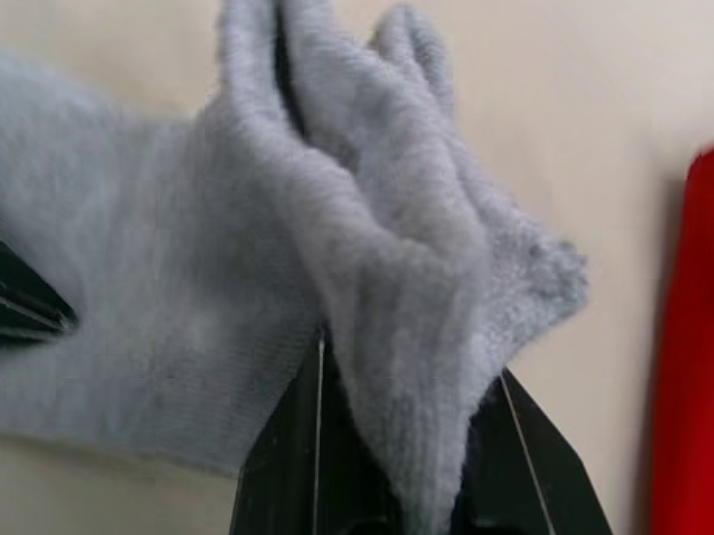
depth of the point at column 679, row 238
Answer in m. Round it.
~0.17 metres
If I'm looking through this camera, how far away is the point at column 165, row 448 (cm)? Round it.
~11 centimetres
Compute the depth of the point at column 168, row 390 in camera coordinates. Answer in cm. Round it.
~11 centimetres
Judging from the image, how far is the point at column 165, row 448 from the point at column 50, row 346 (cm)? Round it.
~3 centimetres
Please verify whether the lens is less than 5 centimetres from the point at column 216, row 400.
no
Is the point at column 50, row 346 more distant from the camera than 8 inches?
no
